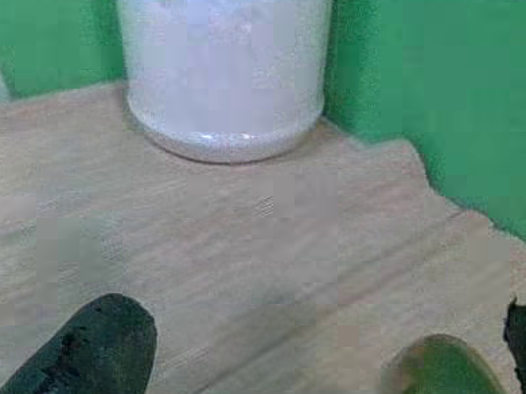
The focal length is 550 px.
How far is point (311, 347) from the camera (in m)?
0.196
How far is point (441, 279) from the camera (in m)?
0.226
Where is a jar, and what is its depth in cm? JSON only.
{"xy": [223, 34], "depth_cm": 24.3}
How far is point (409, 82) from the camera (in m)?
0.257
